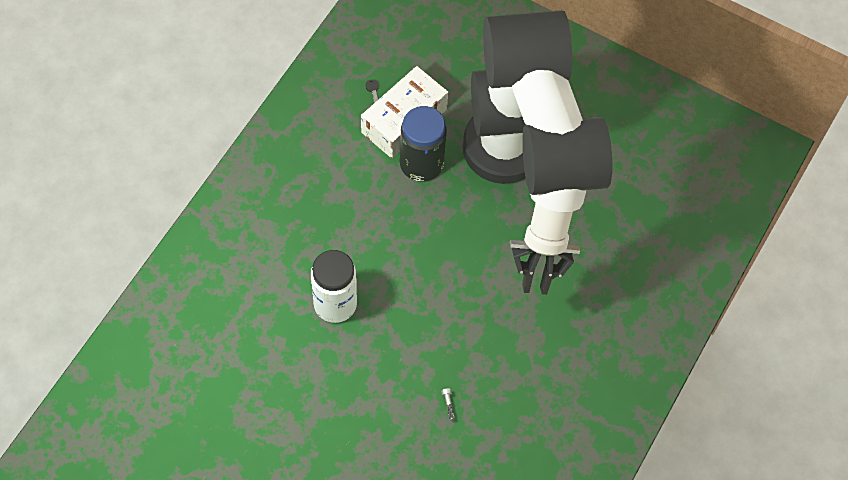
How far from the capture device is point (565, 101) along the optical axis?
2044 mm

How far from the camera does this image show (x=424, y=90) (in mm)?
2388

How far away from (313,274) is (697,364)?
4.235 feet

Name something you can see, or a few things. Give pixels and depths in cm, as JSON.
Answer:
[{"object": "box", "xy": [397, 106], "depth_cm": 237.3}]

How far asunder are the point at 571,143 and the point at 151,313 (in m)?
0.71

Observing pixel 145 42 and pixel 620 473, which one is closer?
pixel 620 473

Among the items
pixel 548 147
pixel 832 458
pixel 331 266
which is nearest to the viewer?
pixel 548 147

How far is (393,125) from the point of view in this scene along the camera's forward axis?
235.8 cm

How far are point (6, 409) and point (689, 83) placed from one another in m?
1.59

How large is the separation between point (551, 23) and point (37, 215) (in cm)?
165.3

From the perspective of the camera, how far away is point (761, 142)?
2.43 m

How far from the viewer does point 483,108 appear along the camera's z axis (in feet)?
7.28

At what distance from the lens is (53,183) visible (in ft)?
10.90

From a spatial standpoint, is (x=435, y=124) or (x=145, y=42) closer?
(x=435, y=124)

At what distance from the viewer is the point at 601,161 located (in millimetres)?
2037

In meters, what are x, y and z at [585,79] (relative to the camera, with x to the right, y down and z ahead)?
(0.272, -0.270, 2.474)

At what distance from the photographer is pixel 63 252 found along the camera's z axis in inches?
128.00

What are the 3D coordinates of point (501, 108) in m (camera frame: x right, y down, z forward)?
(0.117, -0.198, 2.210)
